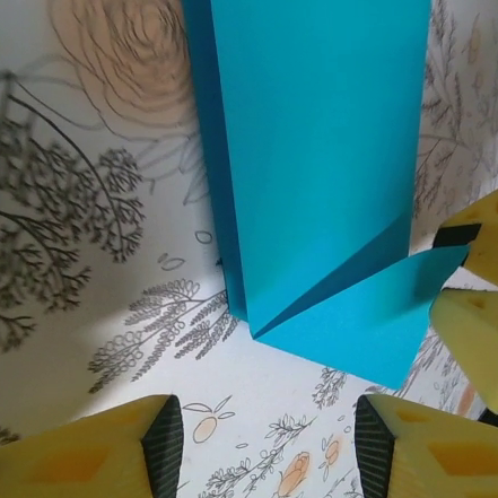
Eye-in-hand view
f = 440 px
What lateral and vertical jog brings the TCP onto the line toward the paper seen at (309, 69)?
Right by 1 centimetre and up by 7 centimetres
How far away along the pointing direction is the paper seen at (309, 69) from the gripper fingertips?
5 centimetres
